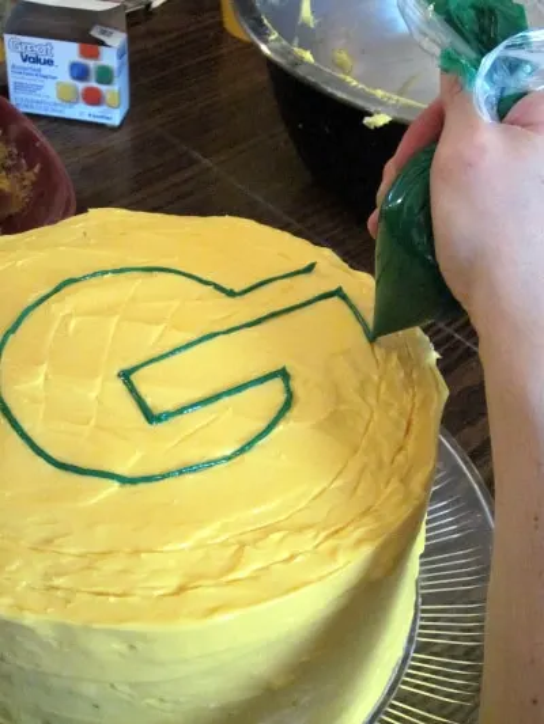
Of the two, the glass cake stand and the dark bowl at <335, 140>, the farther is the dark bowl.
